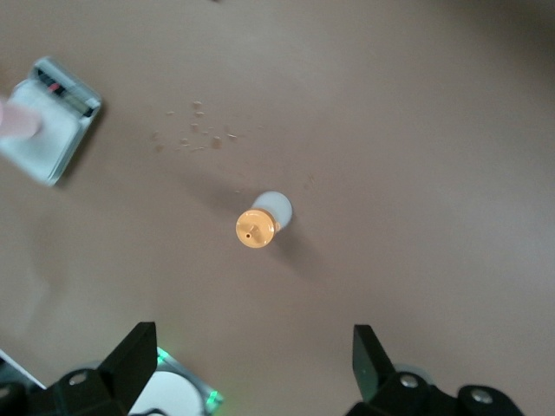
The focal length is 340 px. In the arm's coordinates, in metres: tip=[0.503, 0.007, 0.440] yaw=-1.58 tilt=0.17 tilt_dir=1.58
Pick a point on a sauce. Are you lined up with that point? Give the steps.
Sauce: pixel (258, 226)
Spot straight below the gripper: (312, 213)
Offset right in the image ≈ -0.060 m
Offset up in the image ≈ 0.004 m
Image right, in the arm's axes = (cos(yaw), sin(yaw)) = (cos(-1.58), sin(-1.58)) = (-0.009, -1.000)
Image up, in the arm's axes = (-sin(yaw), cos(yaw)) = (1.000, -0.009)
Move = offset right * image right + offset up * image up = -0.060 * (-0.009, -1.000) + 0.004 * (1.000, -0.009) = (0.005, 0.060) m
New position = tip + move = (0.503, 0.007) + (0.005, 0.060) = (0.508, 0.067) m
Distance to move = sqrt(0.005^2 + 0.060^2) = 0.060 m
Lined up (within 0.02 m)? 0.060 >= 0.02, so no
